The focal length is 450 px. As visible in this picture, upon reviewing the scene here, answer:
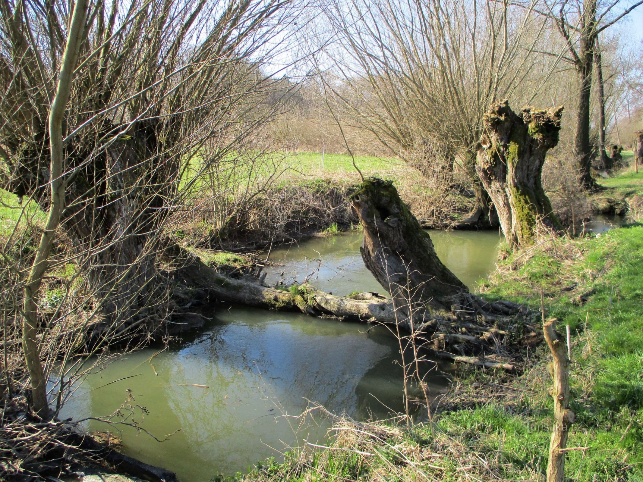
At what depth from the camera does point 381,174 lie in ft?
60.0

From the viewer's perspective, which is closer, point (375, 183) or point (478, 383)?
point (478, 383)

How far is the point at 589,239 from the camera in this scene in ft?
33.1

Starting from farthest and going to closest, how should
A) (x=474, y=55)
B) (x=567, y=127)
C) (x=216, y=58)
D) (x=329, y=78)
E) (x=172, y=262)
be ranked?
(x=567, y=127) > (x=329, y=78) > (x=474, y=55) > (x=172, y=262) > (x=216, y=58)

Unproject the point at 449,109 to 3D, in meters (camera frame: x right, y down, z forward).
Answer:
(4.11, -4.24, 14.56)

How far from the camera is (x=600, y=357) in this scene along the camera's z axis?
16.0 ft

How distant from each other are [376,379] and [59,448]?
385cm

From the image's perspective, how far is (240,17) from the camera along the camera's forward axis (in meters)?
6.16

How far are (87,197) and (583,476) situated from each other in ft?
21.9

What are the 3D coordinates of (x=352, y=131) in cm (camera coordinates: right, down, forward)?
(123, -428, 1772)

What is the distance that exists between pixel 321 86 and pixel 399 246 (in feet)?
29.1

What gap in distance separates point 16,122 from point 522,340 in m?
7.02

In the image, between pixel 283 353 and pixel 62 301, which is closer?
pixel 62 301

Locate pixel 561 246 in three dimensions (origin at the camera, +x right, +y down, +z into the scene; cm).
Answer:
(500, 12, 944)

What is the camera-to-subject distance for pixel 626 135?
165 feet

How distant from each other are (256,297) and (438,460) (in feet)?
19.6

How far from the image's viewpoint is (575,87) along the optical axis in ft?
65.3

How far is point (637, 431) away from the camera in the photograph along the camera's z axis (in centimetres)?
373

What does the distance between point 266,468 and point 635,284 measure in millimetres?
5797

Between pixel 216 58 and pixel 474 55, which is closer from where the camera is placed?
pixel 216 58

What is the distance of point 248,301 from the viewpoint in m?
9.19

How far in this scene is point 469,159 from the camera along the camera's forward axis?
14922mm

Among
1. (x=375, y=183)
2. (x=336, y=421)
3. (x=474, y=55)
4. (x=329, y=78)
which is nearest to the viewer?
(x=336, y=421)
